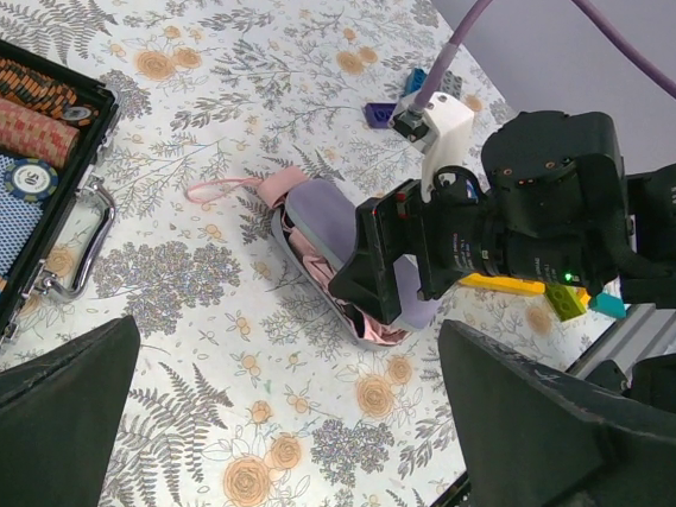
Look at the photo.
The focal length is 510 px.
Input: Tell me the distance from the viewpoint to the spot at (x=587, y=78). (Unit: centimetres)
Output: 75.3 cm.
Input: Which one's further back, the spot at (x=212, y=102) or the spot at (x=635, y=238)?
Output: The spot at (x=212, y=102).
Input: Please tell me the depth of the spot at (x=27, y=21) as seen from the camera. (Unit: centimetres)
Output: 48.6 cm.
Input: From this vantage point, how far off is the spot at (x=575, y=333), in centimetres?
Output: 65.8 cm.
